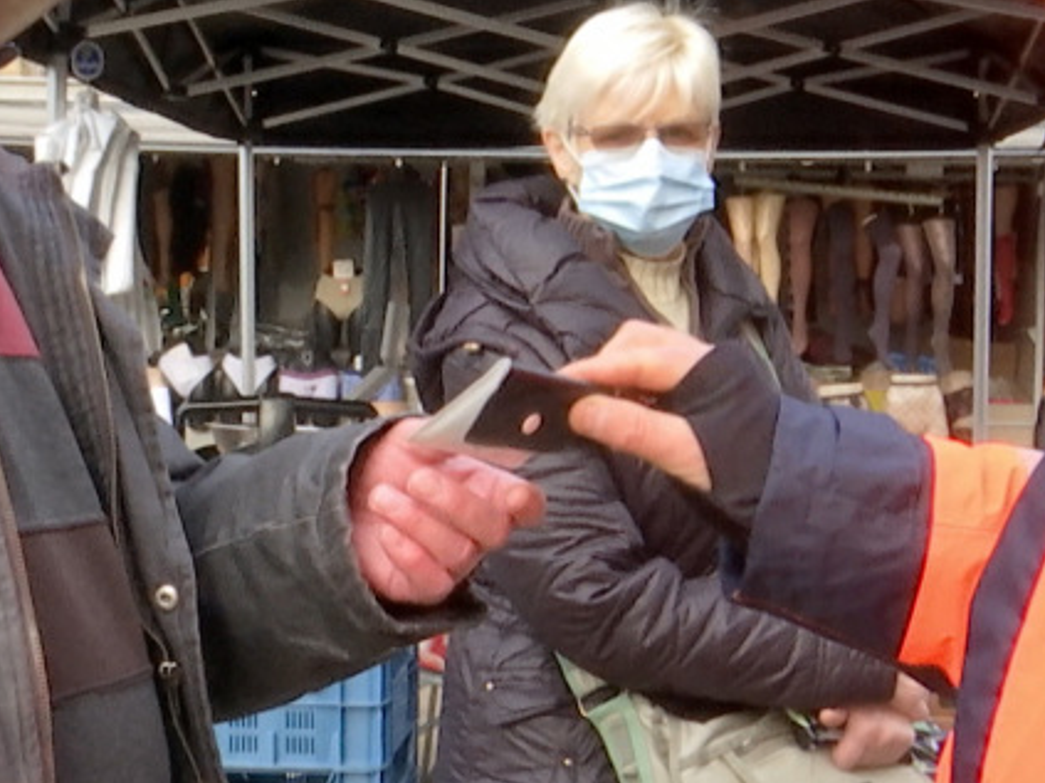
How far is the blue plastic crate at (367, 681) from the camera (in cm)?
362.1
